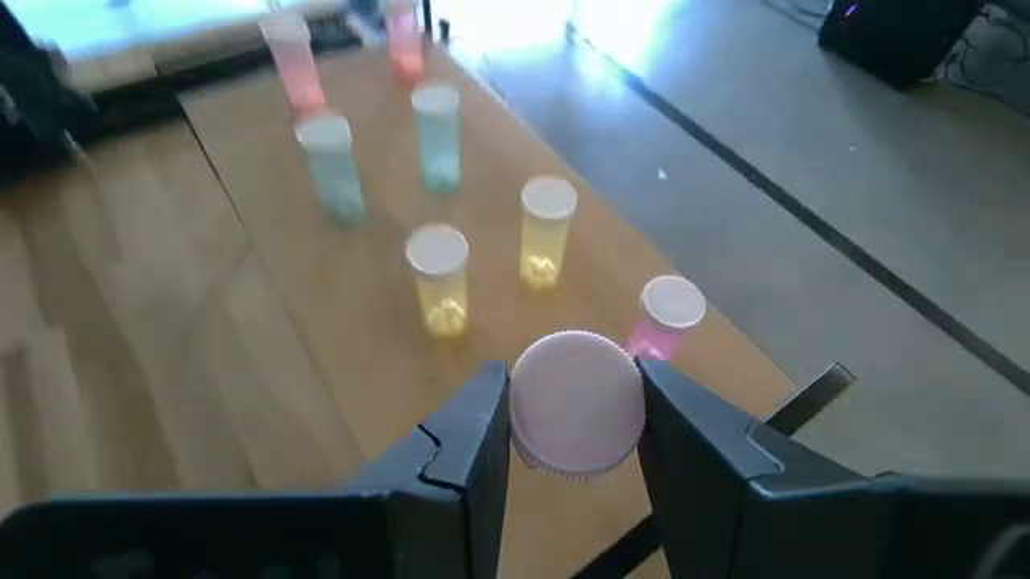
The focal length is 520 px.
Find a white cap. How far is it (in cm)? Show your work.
Pixel: (438, 246)
Edge pixels: (406, 250), (467, 250)
Size in the image = 467 − 406 = 61 px
Actual size ≈ 2.6 cm
Distance = focal length × actual size ÷ size in the image = 520 × 2.6 ÷ 61 = 22.2 cm
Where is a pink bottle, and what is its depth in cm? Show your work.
Pixel: (670, 296)
Edge pixels: (641, 312), (691, 326)
Size in the image = √((691 − 641)² + (326 − 312)²) = 52 px
Actual size ≈ 2.0 cm
Distance = focal length × actual size ÷ size in the image = 520 × 2.0 ÷ 52 = 20.0 cm
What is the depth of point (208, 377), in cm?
40.5
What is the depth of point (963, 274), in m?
1.61
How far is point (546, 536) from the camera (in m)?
0.25
